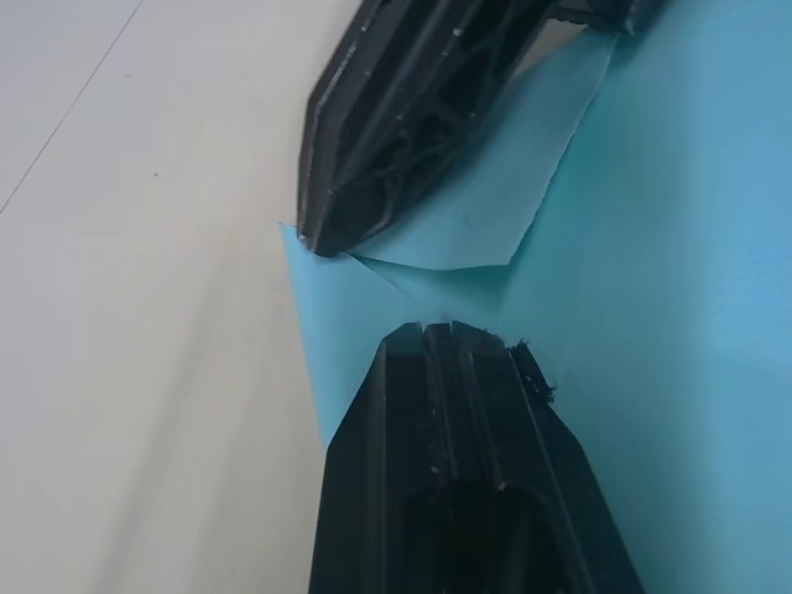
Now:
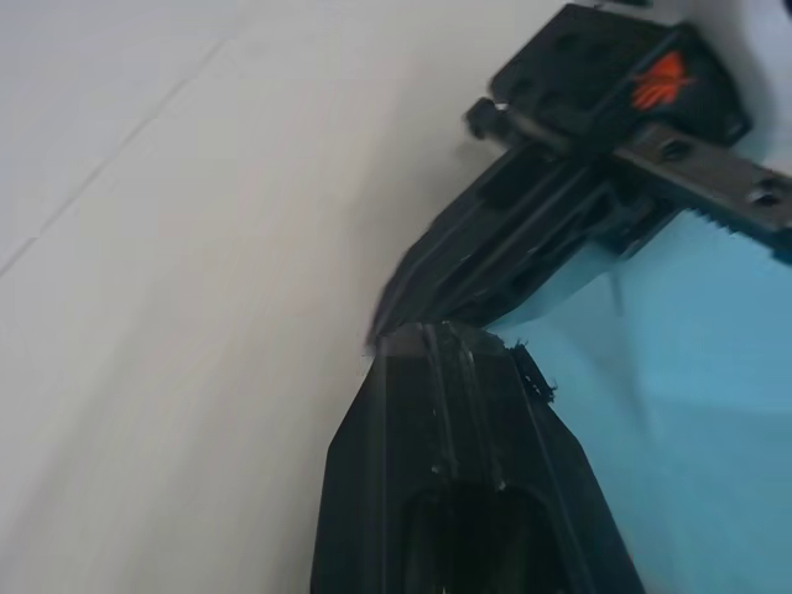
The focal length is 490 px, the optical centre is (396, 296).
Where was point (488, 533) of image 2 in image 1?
on the gripper
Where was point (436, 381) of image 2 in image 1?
on the gripper
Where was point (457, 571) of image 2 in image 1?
on the gripper
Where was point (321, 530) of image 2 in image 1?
on the gripper
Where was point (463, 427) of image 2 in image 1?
on the gripper
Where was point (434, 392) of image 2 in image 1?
on the gripper
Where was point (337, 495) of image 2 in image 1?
on the gripper
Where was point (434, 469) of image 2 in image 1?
on the gripper
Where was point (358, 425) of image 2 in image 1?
on the gripper
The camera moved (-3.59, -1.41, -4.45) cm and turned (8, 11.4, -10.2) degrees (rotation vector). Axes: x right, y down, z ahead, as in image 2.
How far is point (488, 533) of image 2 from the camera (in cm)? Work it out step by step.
In image 1: it moves with the camera, so can't triangulate
Depth ≈ 5.6 cm
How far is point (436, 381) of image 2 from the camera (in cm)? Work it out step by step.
In image 1: it moves with the camera, so can't triangulate
Depth ≈ 6.7 cm
